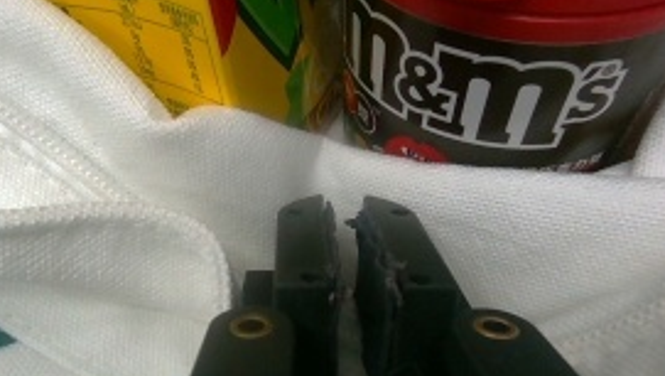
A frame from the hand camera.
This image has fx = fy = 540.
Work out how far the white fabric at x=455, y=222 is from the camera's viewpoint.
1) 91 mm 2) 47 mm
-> 1
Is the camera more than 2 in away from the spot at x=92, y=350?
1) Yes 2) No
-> 1
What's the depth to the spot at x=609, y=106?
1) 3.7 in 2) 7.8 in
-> 1
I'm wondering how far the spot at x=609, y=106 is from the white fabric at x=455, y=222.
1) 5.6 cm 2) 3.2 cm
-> 2
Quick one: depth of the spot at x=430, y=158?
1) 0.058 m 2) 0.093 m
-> 2
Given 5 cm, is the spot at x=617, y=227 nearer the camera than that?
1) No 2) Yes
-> 1
